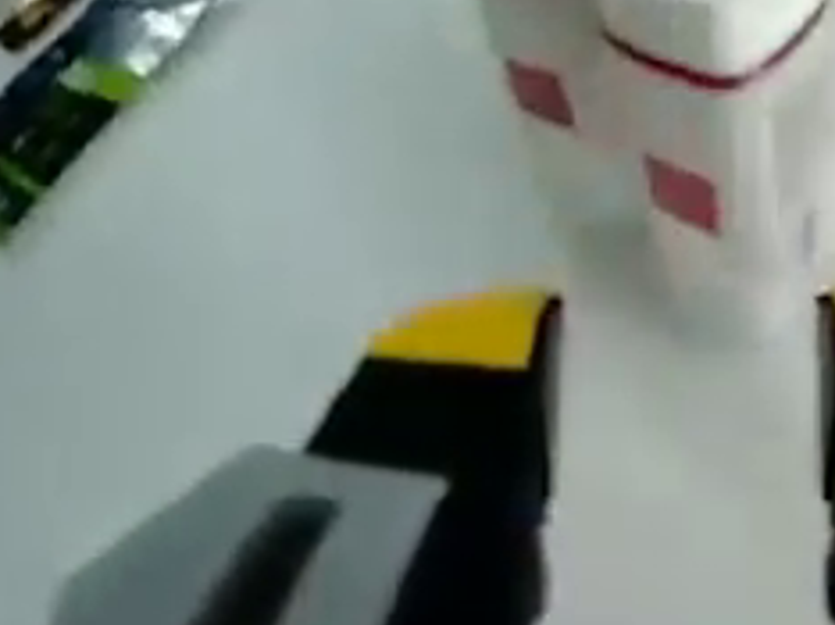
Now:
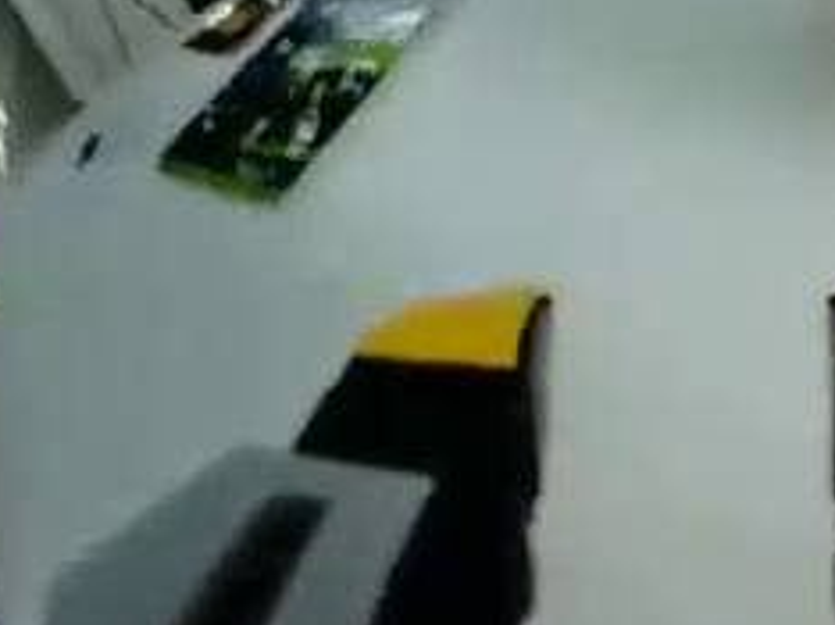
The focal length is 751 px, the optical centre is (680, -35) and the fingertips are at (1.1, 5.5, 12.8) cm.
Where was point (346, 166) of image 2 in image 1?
[78, 205]
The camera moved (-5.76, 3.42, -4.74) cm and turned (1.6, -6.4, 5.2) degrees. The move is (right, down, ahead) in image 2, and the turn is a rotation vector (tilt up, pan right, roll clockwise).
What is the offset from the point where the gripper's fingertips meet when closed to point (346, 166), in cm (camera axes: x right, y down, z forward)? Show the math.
Same point in image 1: (78, 205)
Lens distortion: too large to triangulate
Depth by eye ≈ 25.1 cm
Right of the camera ≈ -12.4 cm
Down from the camera ≈ 7.4 cm
Offset = (right, down, depth) - fingertips = (-12.4, 7.4, 25.1) - (1.1, 5.5, 12.8) = (-13.5, 1.9, 12.3) cm
Would the fingertips close on that exact spot? no
